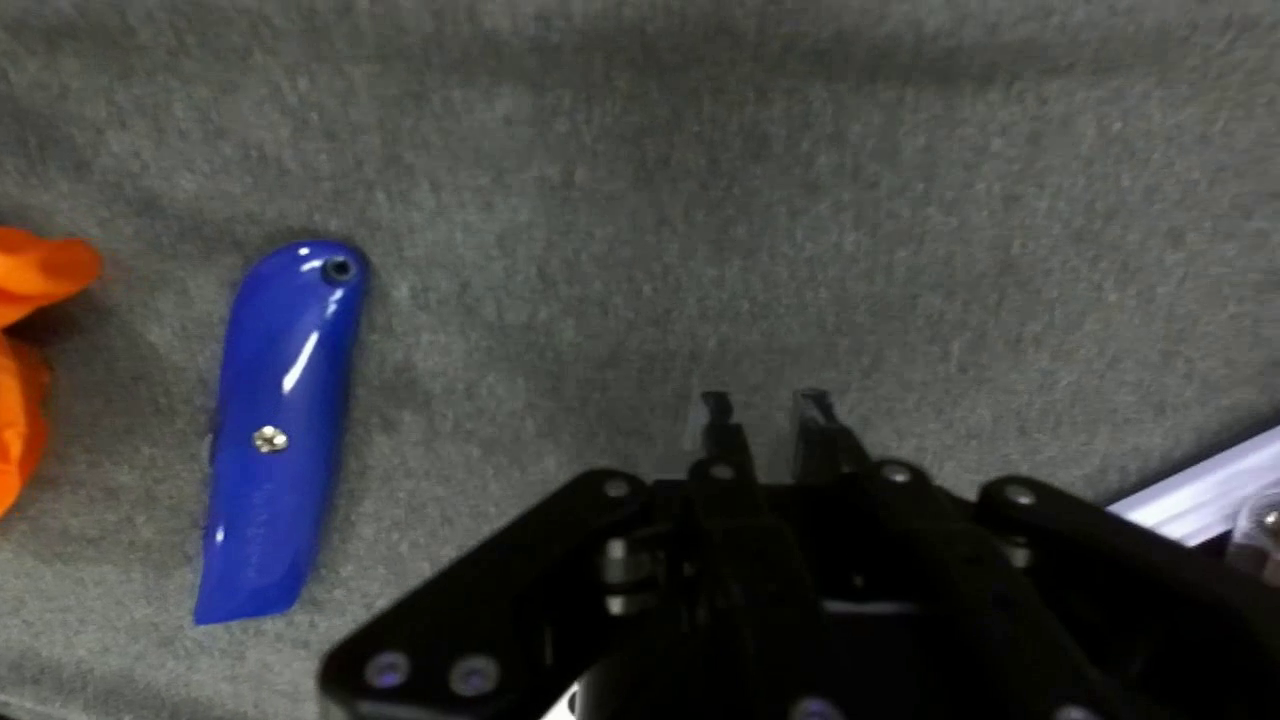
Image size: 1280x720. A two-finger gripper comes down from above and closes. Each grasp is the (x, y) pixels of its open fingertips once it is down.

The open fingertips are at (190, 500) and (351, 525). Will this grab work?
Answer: Yes

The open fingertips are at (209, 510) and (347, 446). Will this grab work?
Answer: No

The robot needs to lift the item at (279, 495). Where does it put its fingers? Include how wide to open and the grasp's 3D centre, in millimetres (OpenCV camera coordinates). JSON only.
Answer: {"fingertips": [[186, 460], [363, 496]], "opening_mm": 51, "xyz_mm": [-109, 35, 221]}

